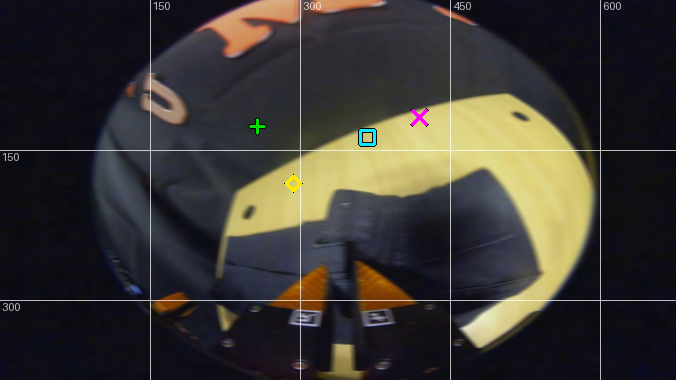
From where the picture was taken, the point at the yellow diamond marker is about 0.467 m away.
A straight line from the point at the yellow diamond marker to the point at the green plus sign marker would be 0.215 m long.
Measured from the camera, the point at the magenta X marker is 0.374 m away.
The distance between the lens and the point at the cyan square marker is 0.420 m.
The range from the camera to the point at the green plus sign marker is 0.397 m.
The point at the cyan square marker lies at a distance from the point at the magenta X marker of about 0.159 m.
